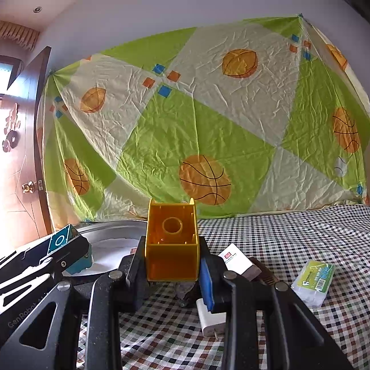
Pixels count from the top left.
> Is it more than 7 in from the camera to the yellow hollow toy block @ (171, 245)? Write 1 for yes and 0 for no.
0
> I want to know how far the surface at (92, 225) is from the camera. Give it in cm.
39.3 cm
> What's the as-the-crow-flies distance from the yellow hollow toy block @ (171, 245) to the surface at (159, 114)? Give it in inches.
20.0 in
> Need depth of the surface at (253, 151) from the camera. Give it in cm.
48.2 cm
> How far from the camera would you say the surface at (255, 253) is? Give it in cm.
30.1 cm
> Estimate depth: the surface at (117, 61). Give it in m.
0.532 m
